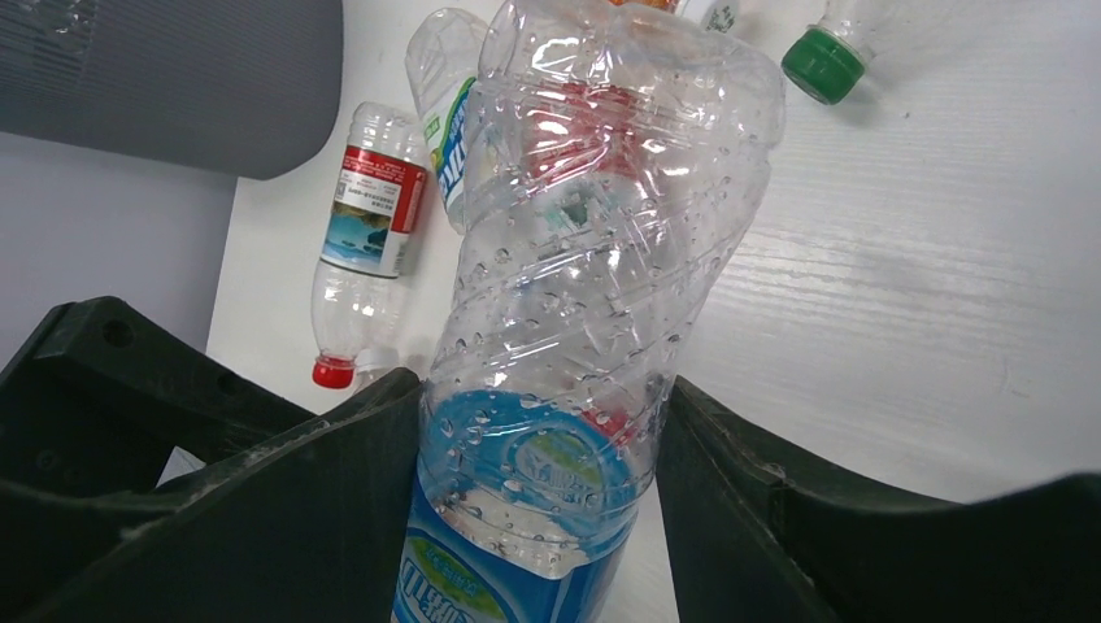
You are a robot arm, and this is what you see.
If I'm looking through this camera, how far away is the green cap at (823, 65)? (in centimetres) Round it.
24 centimetres
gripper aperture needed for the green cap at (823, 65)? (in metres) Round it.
0.03 metres
